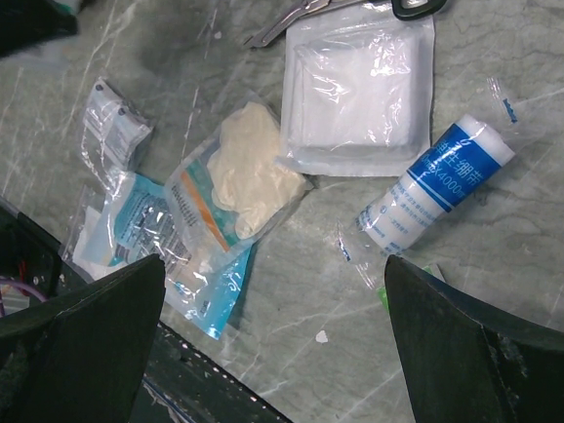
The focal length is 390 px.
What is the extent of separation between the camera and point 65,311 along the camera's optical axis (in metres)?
0.088

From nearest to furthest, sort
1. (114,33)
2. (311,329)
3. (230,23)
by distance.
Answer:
(311,329) → (230,23) → (114,33)

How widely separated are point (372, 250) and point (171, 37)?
25.3cm

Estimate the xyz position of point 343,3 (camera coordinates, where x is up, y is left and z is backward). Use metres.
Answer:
(0.134, -0.040, -0.246)

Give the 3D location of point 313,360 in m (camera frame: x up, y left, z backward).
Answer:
(-0.105, -0.022, -0.268)

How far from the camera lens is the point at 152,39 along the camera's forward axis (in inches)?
13.75

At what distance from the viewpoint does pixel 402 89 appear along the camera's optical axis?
0.683ft

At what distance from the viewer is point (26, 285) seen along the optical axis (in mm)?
476

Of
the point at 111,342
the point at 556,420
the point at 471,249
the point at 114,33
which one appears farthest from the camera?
the point at 114,33

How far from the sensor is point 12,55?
255 mm

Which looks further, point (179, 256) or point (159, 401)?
point (159, 401)

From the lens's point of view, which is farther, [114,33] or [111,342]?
[114,33]

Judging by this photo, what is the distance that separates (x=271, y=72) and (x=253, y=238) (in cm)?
12.2

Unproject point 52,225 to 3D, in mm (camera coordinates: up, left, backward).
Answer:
(-17, 275, -461)

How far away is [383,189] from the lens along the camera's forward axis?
0.776ft

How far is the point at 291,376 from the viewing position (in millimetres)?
278

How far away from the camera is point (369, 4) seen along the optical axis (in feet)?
0.775

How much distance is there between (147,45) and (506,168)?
31.4 centimetres

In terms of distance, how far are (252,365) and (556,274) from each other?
0.214 meters

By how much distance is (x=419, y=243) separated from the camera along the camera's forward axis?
225 millimetres

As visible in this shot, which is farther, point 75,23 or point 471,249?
point 75,23

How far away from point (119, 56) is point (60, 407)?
1.217 ft

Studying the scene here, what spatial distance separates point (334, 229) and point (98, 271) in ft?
0.841
